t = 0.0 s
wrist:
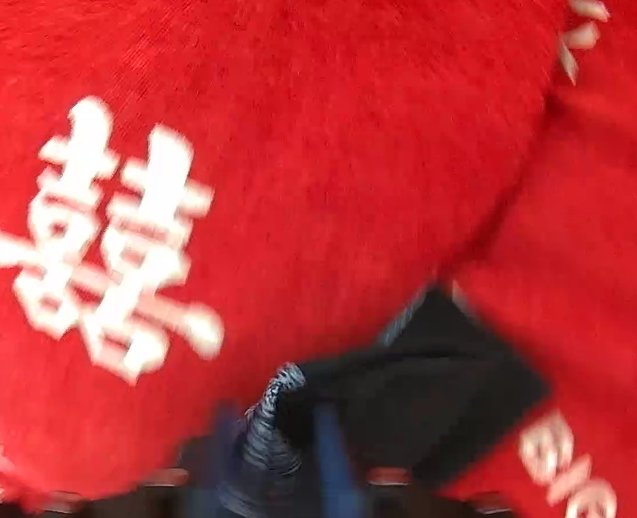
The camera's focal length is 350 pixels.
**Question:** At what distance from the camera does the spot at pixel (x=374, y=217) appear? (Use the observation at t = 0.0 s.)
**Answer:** About 0.228 m from the camera.

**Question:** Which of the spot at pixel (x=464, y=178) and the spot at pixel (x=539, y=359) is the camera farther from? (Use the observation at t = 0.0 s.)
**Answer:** The spot at pixel (x=464, y=178) is more distant.

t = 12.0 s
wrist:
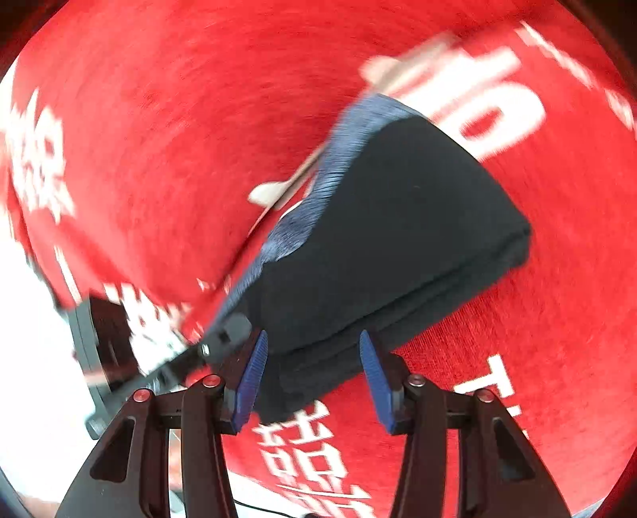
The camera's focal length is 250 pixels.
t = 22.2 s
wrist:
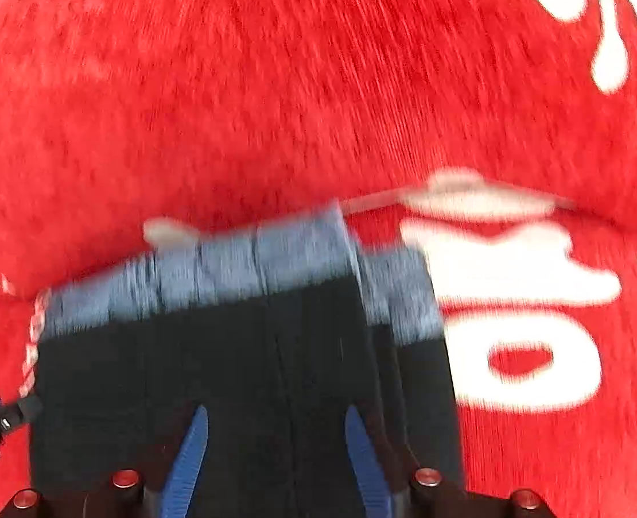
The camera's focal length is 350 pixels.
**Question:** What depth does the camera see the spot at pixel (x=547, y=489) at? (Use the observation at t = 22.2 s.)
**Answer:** It's roughly 0.145 m from the lens.

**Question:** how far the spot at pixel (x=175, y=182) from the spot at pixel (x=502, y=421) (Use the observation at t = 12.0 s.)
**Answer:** They're about 0.415 m apart.

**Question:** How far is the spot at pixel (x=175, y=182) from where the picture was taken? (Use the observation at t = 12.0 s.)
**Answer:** I'd estimate 0.309 m.

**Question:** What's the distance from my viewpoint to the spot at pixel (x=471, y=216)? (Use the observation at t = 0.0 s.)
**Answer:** Roughly 0.237 m.

